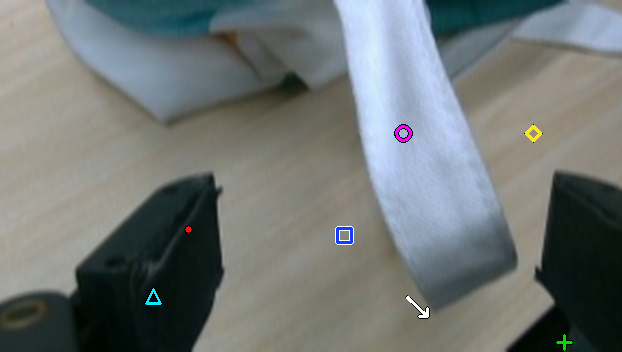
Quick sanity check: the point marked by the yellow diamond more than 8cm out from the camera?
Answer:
Yep
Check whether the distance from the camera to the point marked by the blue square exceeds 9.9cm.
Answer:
Yep
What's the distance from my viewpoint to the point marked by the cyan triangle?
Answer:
Somewhere near 6.9cm.
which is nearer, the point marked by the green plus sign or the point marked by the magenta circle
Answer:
Going with the point marked by the magenta circle.
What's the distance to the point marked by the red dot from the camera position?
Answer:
Around 8.0cm.
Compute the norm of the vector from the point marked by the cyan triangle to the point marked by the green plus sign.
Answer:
Straight line: 21.7cm.
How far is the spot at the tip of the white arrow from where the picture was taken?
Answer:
Maybe 16.9cm.
